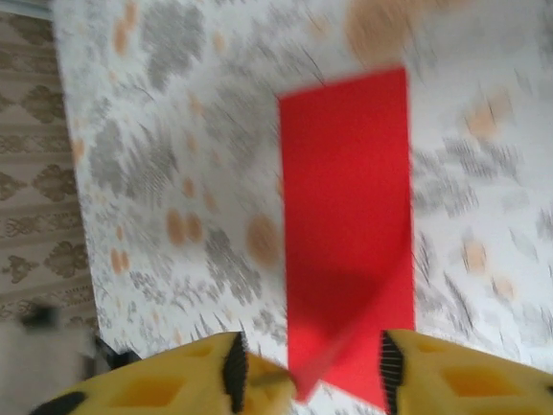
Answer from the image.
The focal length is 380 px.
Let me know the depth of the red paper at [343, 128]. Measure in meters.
Looks like 0.220 m.
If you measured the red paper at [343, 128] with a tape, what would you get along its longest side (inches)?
About 7.6 in.
